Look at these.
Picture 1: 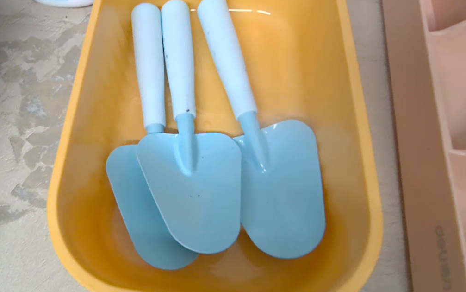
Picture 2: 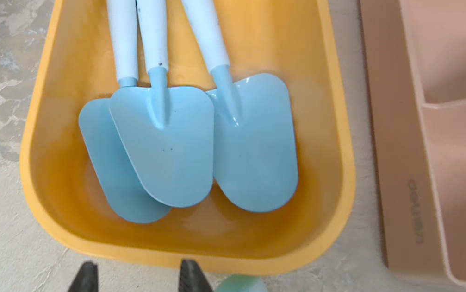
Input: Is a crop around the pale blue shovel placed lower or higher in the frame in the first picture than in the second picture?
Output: Lower.
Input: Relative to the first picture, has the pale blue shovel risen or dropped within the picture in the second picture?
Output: Risen.
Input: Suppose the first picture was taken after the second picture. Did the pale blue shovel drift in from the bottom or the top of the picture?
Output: The top.
